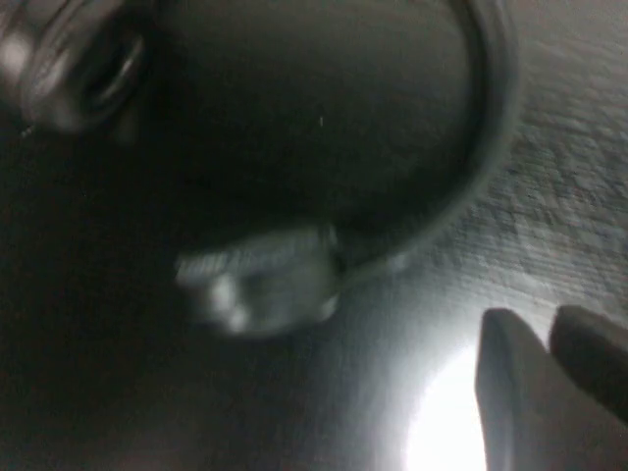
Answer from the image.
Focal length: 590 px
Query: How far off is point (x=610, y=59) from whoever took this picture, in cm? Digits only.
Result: 27.0
